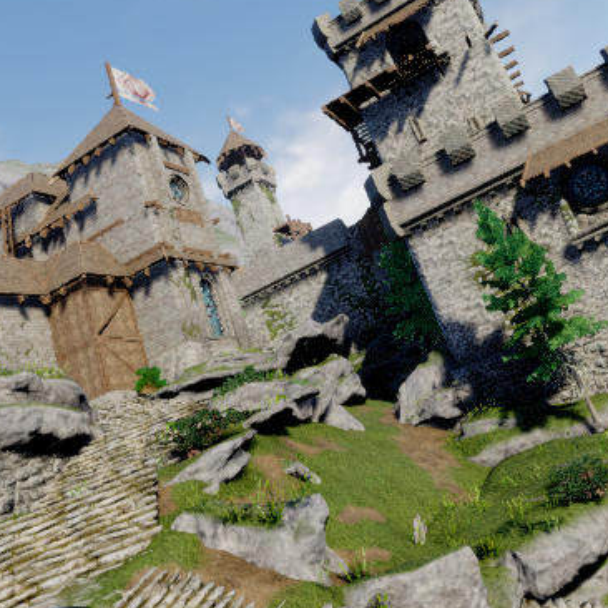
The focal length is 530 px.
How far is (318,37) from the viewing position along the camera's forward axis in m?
37.4

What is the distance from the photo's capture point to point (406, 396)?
1112 inches

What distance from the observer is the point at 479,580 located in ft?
41.0

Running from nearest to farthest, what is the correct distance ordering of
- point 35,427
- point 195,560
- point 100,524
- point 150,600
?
1. point 150,600
2. point 195,560
3. point 100,524
4. point 35,427

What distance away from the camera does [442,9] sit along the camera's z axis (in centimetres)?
3322

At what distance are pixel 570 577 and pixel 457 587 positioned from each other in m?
3.42

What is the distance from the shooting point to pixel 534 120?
24.8 meters

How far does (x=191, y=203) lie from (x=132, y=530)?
2572 cm

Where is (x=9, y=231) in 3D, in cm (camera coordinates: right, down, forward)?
(-1988, -529, 3941)

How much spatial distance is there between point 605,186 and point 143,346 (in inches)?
1051

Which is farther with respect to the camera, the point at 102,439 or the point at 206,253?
the point at 206,253

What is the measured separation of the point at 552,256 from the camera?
24720 mm

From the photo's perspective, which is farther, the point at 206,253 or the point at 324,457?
the point at 206,253

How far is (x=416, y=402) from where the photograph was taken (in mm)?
27578

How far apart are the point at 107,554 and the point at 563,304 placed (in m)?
17.5

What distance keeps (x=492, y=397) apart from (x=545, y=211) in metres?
9.55

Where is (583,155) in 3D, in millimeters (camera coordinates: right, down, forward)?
(14017, -7438, 24267)

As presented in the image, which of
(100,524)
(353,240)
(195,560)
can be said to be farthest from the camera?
(353,240)

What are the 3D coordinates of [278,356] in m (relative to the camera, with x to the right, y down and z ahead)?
(-1.31, 2.89, 32.50)

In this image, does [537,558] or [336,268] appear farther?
[336,268]

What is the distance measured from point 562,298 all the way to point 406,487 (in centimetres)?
952

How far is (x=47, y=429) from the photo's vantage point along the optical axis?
19891mm

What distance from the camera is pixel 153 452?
1915 cm
